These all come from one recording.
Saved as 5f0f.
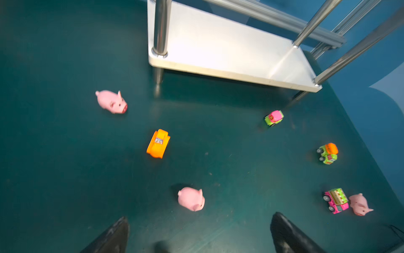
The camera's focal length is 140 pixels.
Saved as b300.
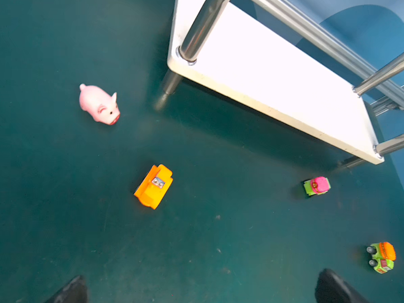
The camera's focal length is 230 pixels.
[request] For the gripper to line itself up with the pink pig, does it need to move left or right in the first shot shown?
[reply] left
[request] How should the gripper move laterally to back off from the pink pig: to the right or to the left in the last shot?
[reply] right
